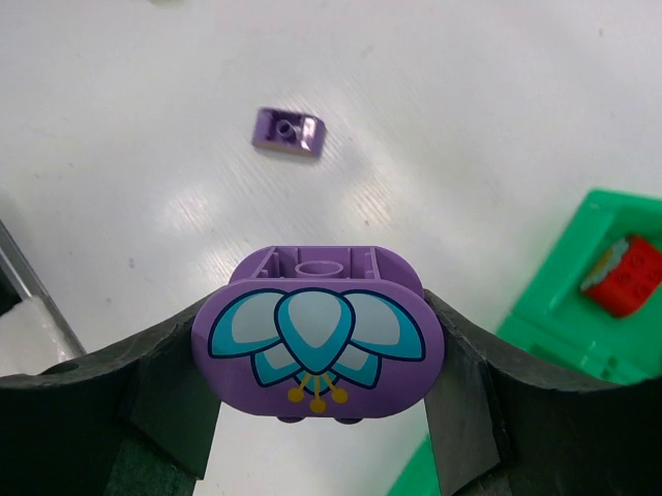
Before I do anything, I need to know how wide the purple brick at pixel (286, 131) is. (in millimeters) 35 mm.
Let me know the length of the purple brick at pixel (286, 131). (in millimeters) 61 mm.
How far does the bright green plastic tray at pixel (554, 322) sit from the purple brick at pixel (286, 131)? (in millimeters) 263 mm.
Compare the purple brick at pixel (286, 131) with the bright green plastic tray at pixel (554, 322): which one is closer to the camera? The bright green plastic tray.
